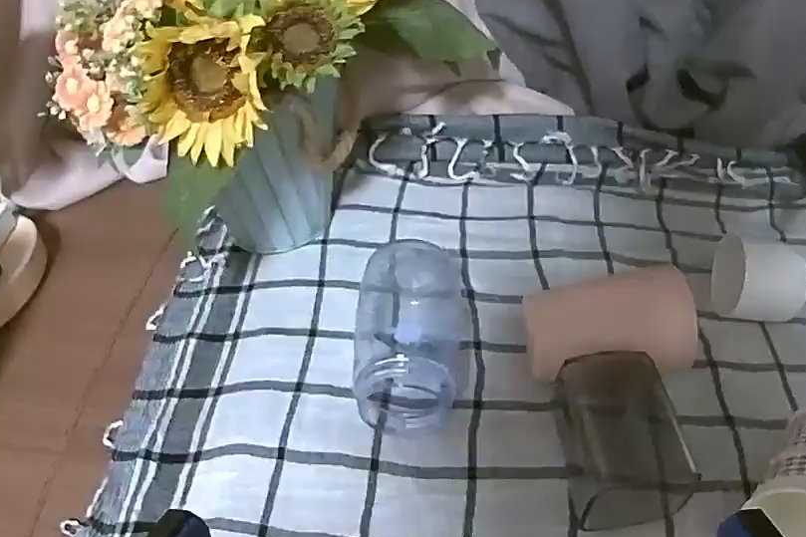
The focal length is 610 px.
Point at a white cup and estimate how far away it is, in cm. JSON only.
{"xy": [760, 278], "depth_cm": 42.3}
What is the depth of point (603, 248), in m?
0.52
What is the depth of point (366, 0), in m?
0.36
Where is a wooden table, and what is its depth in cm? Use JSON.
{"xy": [3, 462], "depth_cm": 36.7}
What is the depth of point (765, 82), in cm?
47.9
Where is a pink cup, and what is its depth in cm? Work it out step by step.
Pixel: (611, 323)
Edge pixels: (525, 330), (697, 316)
Size in the image = √((697 - 525)² + (330 - 316)²) = 173 px
Actual size ≈ 11.3 cm
Depth = focal length × actual size / size in the image = 610 × 11.3 / 173 = 39.8 cm
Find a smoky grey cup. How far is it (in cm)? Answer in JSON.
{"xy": [621, 442], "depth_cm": 32.4}
